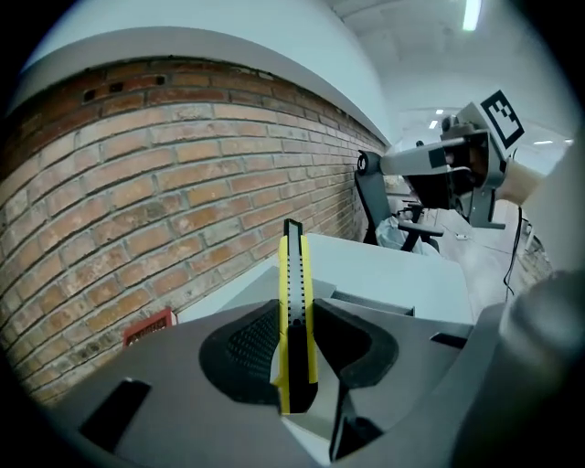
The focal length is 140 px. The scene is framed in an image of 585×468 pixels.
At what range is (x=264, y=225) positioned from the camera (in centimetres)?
46.6

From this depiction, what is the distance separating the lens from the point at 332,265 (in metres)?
0.392

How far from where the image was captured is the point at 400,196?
45.57 inches

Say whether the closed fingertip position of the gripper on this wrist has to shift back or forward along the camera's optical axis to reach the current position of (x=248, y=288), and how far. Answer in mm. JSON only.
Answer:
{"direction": "forward", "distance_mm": 179}

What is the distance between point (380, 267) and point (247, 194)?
443 millimetres

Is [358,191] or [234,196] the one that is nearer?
[234,196]

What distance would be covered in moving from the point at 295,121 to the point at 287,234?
1.975 ft

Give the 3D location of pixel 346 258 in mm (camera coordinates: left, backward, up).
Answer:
(-167, -409, -77)

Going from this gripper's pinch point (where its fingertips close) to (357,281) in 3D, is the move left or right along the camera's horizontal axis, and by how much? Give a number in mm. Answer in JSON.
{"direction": "right", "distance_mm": 152}

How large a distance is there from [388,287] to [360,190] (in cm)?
63.8

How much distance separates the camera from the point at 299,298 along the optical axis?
0.099m

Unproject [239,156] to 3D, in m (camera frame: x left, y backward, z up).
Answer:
(0.159, -0.359, 0.226)

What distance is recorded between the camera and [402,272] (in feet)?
0.973

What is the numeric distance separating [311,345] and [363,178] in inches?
35.83

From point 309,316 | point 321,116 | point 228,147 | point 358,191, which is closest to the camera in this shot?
point 309,316

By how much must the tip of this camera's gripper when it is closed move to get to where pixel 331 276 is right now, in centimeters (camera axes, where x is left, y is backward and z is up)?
(-9.3, -24.0, -6.1)

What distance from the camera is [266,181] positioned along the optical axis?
1.456 feet

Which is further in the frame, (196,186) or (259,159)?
(259,159)

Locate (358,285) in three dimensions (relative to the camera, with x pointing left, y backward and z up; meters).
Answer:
(-0.157, -0.300, -0.125)

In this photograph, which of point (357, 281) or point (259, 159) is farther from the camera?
point (259, 159)

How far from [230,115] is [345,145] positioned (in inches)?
31.67

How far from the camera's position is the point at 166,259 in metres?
0.261

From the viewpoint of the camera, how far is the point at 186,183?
10.76 inches

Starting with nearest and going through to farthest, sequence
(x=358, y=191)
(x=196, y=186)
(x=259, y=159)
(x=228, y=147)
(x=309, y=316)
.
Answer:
(x=309, y=316), (x=196, y=186), (x=228, y=147), (x=259, y=159), (x=358, y=191)

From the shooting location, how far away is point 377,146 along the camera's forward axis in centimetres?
149.5

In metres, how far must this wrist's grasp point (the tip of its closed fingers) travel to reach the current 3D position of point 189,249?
0.333

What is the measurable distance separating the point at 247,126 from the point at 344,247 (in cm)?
51.5
